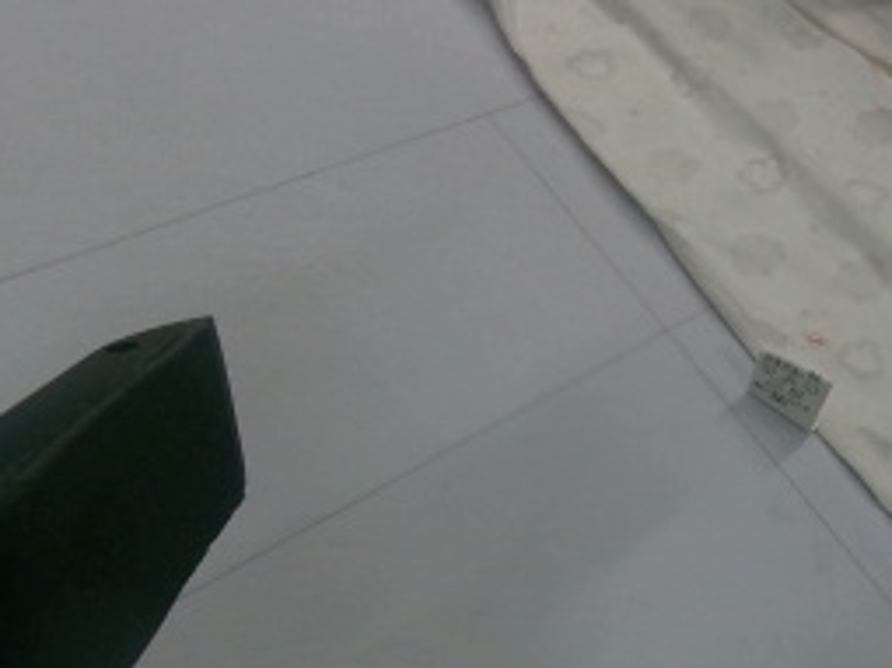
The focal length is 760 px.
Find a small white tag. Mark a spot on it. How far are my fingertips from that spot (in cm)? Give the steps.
Where the fingertips would meet: at (572, 387), depth ≈ 10.8 cm
Small white tag: at (788, 386), depth ≈ 19.7 cm
Ahead = object depth - fingertip depth = 19.7 - 10.8 = 8.9 cm
Right of the fingertips ≈ 6.0 cm
Down from the fingertips ≈ -0.4 cm
Total distance = √(ahead² + right² + down²) = √(8.9² + 6.0² + (-0.4)²) = 10.7 cm
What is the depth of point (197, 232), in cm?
20.0
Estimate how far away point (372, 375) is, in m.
0.190
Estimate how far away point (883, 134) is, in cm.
26.3
